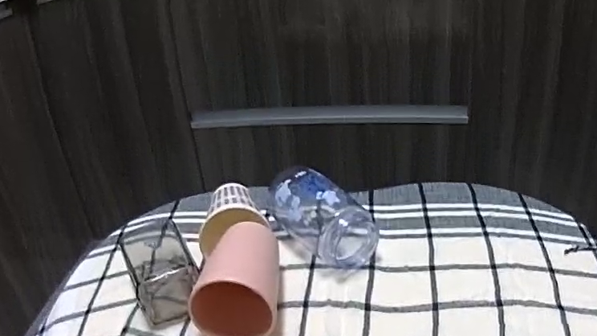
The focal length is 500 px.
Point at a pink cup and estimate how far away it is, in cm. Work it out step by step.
Pixel: (233, 319)
Endpoints: (198, 280), (279, 288)
Apparent size = sqrt((279 - 198)^2 + (288 - 280)^2) = 81 px
Actual size: about 6.8 cm
Depth = focal length * actual size / apparent size = 500 * 6.8 / 81 = 42.0 cm
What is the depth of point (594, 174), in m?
1.012
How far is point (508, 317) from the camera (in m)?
0.423
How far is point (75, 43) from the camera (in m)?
0.928
